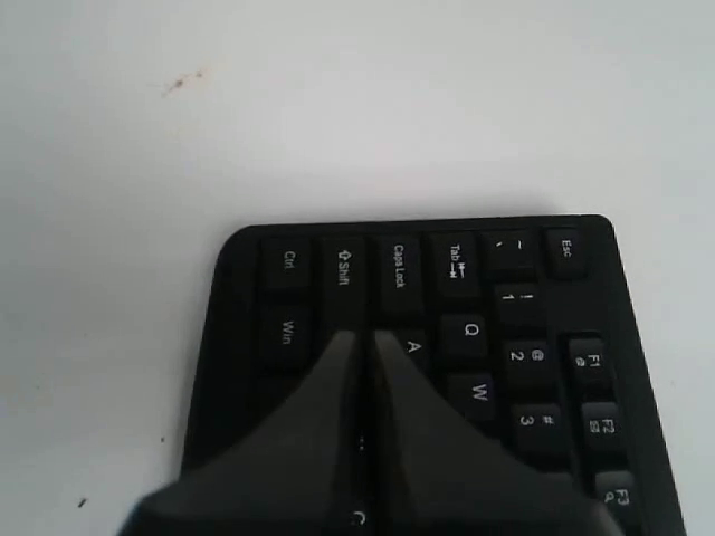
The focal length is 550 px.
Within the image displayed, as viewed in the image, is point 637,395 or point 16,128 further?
point 16,128

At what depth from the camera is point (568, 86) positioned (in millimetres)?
245

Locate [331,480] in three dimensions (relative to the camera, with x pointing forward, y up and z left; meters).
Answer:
(0.060, -0.026, 0.003)

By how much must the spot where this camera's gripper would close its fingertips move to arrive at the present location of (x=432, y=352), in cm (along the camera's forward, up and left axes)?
(5.6, 0.0, -2.3)

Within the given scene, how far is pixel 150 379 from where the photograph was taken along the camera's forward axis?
0.625ft

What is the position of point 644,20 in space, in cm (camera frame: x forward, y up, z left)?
(26.1, 10.6, -13.5)

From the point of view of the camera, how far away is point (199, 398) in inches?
6.88

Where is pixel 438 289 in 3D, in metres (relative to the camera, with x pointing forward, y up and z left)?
(0.183, -0.015, -0.027)

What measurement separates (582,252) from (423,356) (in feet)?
0.219

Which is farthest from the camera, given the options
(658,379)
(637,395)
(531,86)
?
(531,86)

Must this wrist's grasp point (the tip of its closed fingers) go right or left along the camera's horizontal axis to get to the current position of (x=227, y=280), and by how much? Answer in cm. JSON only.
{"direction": "left", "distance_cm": 4.6}

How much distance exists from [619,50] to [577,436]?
0.585 ft

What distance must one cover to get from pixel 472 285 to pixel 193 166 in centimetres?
12.2

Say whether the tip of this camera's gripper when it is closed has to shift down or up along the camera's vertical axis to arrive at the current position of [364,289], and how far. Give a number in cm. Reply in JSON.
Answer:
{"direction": "up", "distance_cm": 1.9}

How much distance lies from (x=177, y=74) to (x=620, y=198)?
195 mm

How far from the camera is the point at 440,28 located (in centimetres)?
25.7

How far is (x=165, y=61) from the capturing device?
0.811ft

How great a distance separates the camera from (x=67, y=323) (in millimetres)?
198

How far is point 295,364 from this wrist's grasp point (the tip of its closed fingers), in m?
0.057

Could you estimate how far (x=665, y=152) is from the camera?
23.2 centimetres

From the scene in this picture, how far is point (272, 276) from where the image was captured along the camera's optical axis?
0.612 feet

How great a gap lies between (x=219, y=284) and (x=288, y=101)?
0.306 feet

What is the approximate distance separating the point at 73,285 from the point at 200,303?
0.047 m

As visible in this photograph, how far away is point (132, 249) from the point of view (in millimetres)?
210

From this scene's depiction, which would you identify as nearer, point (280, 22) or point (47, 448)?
point (47, 448)

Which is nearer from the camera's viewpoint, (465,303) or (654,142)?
(465,303)

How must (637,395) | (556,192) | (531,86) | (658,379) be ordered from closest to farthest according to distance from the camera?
1. (637,395)
2. (658,379)
3. (556,192)
4. (531,86)
